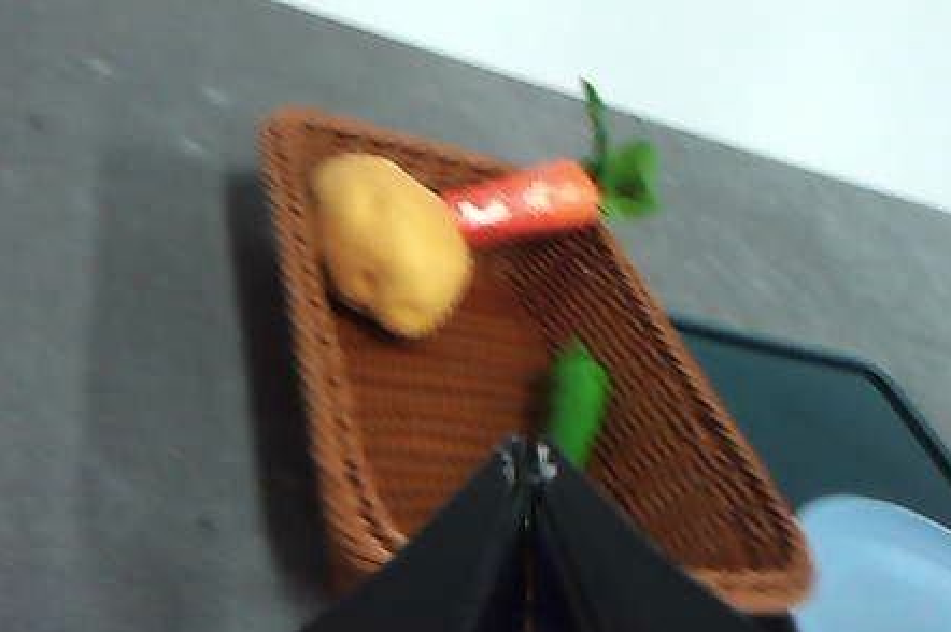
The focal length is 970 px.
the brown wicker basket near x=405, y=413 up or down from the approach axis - Down.
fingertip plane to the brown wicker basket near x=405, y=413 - 26.2 centimeters.
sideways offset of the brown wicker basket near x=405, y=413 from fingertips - Left by 5.3 centimeters.
